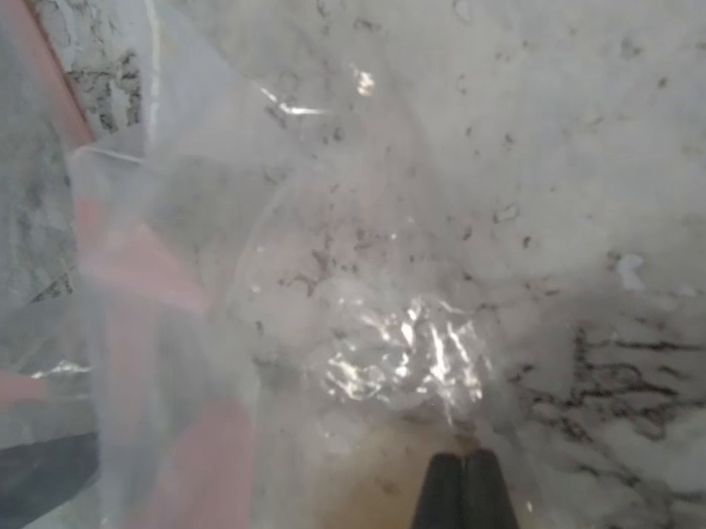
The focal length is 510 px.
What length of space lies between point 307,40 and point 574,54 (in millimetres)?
53

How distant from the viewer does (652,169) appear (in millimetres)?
67

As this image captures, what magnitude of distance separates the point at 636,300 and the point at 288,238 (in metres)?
0.075

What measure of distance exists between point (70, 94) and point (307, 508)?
0.126 metres

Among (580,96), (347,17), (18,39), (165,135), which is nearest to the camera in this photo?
(580,96)

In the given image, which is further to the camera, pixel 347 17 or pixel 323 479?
pixel 323 479

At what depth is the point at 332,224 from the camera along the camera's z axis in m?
0.111

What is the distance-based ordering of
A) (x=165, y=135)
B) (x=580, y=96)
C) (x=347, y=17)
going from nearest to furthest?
(x=580, y=96) < (x=347, y=17) < (x=165, y=135)

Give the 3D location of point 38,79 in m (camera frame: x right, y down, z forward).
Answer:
(-0.088, -0.051, 0.160)

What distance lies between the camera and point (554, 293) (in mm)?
84

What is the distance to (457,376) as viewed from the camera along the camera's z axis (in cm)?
10.2

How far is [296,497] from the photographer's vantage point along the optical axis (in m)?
0.149

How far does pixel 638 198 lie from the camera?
7.0cm

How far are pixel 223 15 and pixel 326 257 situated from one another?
5.4cm

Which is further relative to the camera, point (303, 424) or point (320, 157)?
point (303, 424)

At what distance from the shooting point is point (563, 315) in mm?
84

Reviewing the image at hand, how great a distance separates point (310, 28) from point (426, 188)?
38 millimetres

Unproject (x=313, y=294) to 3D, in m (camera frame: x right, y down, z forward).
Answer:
(-0.008, 0.006, 0.121)

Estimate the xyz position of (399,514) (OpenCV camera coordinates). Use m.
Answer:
(0.012, 0.053, 0.125)

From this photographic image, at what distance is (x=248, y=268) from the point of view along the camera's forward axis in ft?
0.433

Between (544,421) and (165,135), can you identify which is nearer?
(544,421)

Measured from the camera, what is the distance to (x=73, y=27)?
147 mm

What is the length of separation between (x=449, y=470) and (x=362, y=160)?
55mm
